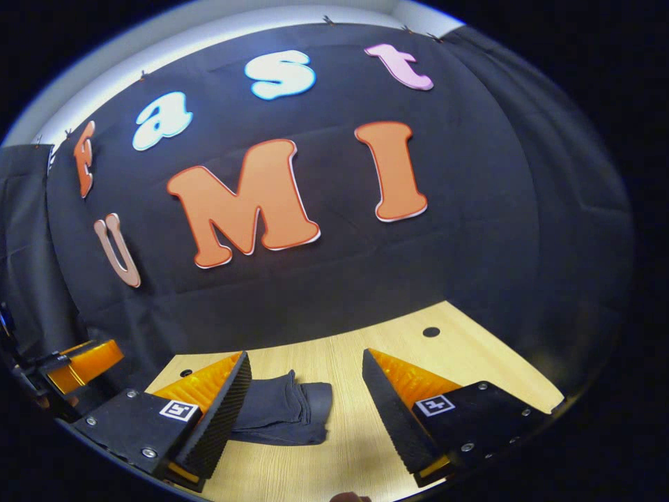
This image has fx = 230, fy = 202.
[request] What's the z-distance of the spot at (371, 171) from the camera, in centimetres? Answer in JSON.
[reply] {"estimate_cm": 58.0}
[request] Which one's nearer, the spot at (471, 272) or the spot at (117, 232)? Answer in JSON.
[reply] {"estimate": "spot at (117, 232)"}
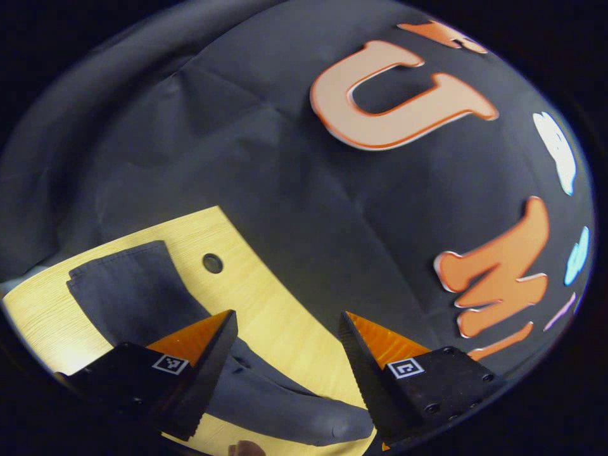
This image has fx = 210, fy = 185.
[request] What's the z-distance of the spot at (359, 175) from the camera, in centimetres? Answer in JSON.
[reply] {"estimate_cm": 34.4}
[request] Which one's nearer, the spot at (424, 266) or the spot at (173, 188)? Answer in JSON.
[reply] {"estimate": "spot at (424, 266)"}
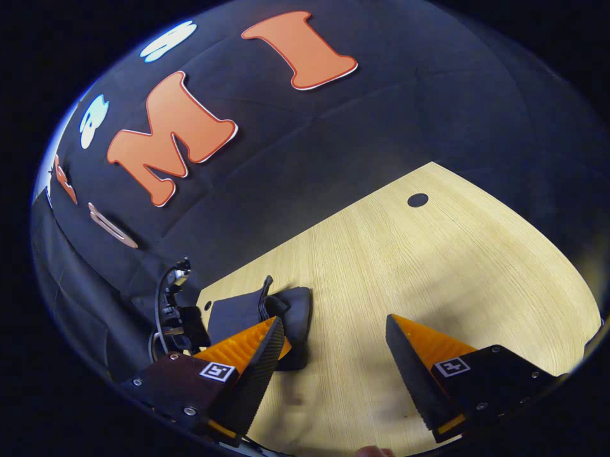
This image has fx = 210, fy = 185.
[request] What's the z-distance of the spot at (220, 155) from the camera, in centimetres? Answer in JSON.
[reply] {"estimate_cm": 46.4}
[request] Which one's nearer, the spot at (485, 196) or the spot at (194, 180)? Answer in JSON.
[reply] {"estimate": "spot at (485, 196)"}
